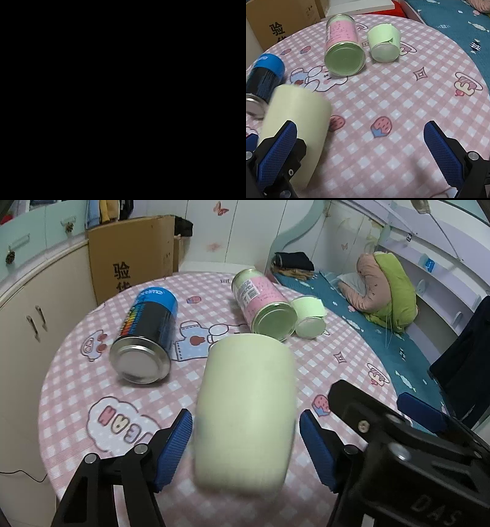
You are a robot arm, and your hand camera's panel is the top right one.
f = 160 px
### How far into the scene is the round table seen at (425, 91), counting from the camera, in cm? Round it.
~23 centimetres

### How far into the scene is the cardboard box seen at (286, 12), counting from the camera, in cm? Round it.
~83 centimetres

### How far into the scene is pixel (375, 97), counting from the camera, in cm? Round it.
~24 centimetres

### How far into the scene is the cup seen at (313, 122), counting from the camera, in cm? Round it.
~16 centimetres

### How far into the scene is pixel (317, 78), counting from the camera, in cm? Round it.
~29 centimetres

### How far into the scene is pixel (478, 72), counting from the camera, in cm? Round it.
~23 centimetres

